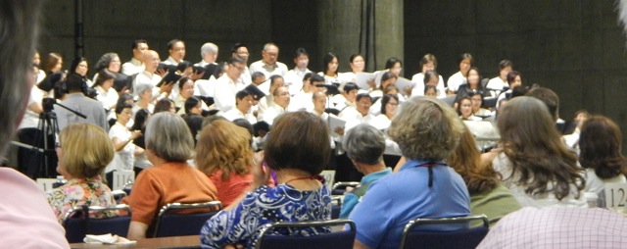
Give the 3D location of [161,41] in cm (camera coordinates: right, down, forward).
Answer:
(-233, -127, 2825)

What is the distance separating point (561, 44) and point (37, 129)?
13374mm

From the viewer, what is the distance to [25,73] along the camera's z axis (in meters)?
1.00

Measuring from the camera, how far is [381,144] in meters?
8.08

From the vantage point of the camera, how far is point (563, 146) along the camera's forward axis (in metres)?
6.68

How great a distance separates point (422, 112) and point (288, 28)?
81.2ft

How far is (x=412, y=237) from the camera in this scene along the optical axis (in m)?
5.47

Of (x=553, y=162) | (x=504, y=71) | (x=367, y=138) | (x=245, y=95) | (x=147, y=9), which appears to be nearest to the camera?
(x=553, y=162)

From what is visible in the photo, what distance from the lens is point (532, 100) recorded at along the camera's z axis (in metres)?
6.84

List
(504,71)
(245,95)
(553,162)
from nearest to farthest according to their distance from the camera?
1. (553,162)
2. (245,95)
3. (504,71)

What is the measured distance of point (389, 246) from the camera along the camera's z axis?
19.0ft

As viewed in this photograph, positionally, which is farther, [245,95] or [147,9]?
[147,9]

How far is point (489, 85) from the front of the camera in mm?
22752

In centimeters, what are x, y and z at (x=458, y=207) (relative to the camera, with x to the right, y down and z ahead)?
(47, 27, 595)

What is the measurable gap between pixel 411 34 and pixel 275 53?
871 centimetres

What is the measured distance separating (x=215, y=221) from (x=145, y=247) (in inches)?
21.2

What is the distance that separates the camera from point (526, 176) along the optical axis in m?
6.62

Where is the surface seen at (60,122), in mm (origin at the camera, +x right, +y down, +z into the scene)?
(-2120, -21, 15451)

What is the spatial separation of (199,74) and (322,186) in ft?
44.6

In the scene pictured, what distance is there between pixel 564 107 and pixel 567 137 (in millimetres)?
9018

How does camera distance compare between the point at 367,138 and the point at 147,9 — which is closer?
the point at 367,138

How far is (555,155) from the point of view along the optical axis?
6.60 metres

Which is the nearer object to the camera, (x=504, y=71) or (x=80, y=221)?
(x=80, y=221)
